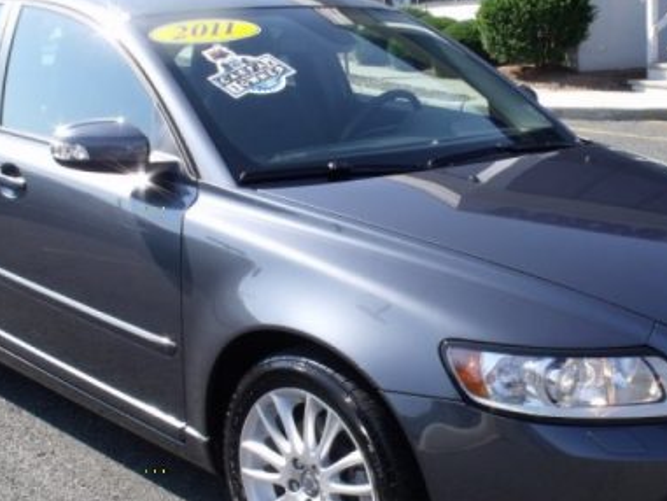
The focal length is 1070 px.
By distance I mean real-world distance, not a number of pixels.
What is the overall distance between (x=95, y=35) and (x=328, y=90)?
822 millimetres

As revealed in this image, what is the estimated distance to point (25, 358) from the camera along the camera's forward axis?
3857 mm

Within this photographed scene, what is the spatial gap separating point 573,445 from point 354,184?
1.11 m

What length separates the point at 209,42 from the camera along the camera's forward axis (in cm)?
360

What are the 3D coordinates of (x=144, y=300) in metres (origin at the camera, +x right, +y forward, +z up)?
(-0.57, 3.22, -0.15)

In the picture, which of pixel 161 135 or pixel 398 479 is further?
pixel 161 135

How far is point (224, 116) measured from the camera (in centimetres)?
333

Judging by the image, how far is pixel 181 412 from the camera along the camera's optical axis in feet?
10.5

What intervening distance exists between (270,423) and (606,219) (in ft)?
3.62

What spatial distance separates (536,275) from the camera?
2605 millimetres

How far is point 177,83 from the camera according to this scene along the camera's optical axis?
132 inches

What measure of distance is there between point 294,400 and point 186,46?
134 cm

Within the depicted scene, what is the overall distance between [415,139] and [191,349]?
108cm

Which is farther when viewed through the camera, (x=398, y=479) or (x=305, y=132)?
(x=305, y=132)

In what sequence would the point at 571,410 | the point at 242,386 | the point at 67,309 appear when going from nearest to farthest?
the point at 571,410 < the point at 242,386 < the point at 67,309

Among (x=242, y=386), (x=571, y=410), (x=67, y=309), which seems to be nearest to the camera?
(x=571, y=410)

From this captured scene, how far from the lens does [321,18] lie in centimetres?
401

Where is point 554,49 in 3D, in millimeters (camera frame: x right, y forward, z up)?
(3154, 15264, 2864)

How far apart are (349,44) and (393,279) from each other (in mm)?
1587

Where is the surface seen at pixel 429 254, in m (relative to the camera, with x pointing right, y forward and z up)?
(0.24, 2.69, -0.01)

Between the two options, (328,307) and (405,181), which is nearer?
(328,307)

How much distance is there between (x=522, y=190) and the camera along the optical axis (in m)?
3.22

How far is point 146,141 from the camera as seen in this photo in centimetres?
321
